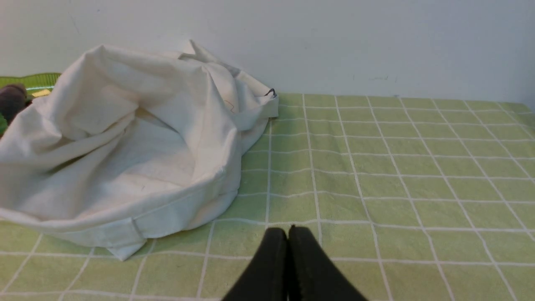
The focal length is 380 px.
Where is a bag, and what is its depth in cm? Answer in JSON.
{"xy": [125, 141], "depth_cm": 39.4}
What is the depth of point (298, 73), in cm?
53.5
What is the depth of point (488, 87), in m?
0.525
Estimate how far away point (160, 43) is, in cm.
52.1
